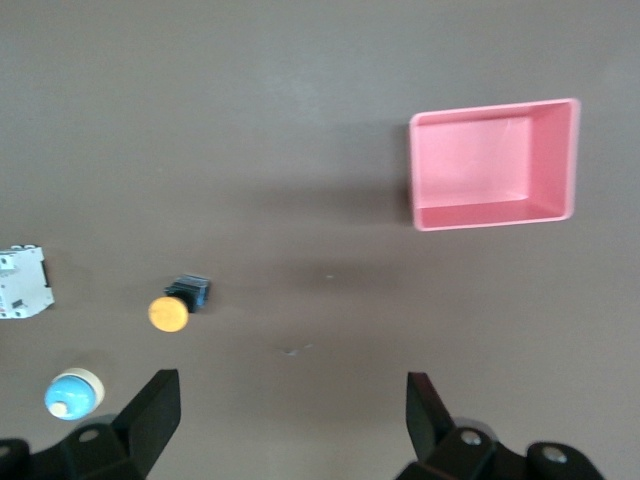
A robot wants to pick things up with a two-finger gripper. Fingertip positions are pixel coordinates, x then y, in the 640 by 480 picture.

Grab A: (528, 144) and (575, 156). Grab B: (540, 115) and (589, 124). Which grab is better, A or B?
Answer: A

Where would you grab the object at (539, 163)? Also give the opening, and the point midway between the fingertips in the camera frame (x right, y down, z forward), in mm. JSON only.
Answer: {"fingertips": [[516, 189], [519, 239]], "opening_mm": 53, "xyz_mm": [199, -27, 392]}

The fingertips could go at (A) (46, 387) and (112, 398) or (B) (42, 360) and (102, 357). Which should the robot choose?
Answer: A

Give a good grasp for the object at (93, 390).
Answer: [[53, 368], [103, 410]]

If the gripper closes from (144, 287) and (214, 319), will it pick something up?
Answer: Yes

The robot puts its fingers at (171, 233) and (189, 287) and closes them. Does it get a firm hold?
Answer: No

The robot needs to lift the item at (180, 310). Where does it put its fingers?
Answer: [[158, 285], [199, 321]]

